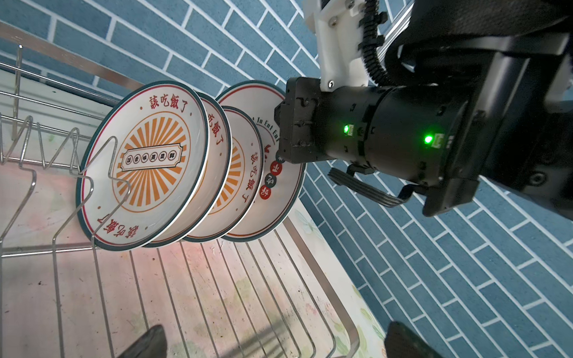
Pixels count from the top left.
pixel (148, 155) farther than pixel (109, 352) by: 6.4cm
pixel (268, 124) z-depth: 30.1cm
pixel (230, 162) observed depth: 23.5cm
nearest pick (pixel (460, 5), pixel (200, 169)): Pixel (460, 5)
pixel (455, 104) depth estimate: 10.8cm
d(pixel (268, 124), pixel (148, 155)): 14.7cm
